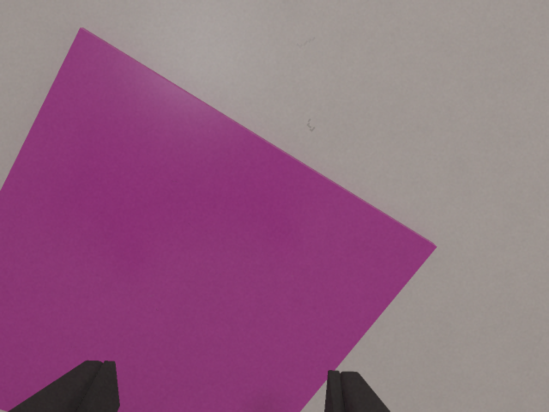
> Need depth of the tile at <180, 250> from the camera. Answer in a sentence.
Seen from the camera, the tile at <180, 250> lies at a depth of 10.5 cm.
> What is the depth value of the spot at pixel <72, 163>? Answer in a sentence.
Along the camera's viewing axis, the spot at pixel <72, 163> is 9.4 cm out.
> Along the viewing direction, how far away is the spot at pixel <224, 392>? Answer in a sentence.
The depth at the spot at pixel <224, 392> is 12.4 cm.
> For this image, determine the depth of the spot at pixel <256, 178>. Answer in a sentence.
The photo places the spot at pixel <256, 178> at a depth of 10.1 cm.
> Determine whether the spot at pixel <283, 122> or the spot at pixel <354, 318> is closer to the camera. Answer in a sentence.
Of the two, the spot at pixel <283, 122> and the spot at pixel <354, 318>, the one nearest the camera is the spot at pixel <283, 122>.
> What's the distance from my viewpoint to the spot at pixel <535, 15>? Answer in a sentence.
From where the picture was taken, the spot at pixel <535, 15> is about 9.8 cm away.
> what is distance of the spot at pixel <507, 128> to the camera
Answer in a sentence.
In this image, the depth of the spot at pixel <507, 128> is roughly 10.8 cm.
